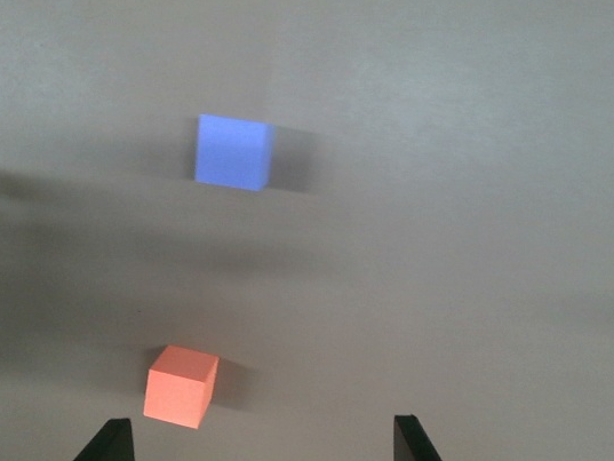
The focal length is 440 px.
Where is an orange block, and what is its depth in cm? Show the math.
Position in the image: (180, 384)
Endpoints: (171, 422), (188, 349)
Span in the image = √((188 − 171)² + (422 − 349)²) = 75 px
True span ≈ 8.3 cm
Depth = focal length × true span / span in the image = 440 × 8.3 / 75 = 48.7 cm
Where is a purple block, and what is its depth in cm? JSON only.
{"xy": [233, 150], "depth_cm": 39.4}
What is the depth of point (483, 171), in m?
0.435
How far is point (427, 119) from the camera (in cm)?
42.6
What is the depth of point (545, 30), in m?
0.394
